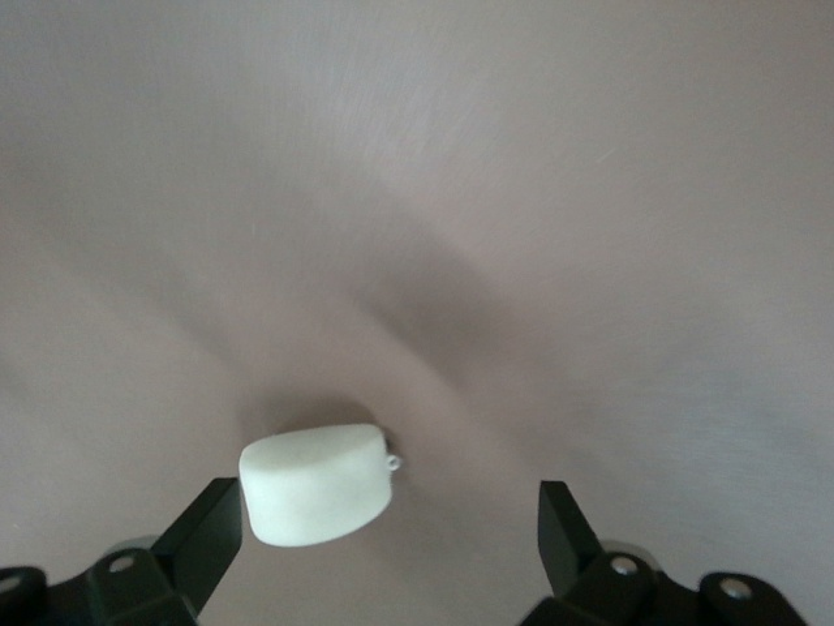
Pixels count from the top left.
Could you tell me how far to the left or right the white earbud case at (317, 481) is from the fingers? Answer: 3.0 centimetres to the left
In the direction the gripper is pointing, how far off is the white earbud case at (317, 481)? Answer: 2.9 centimetres
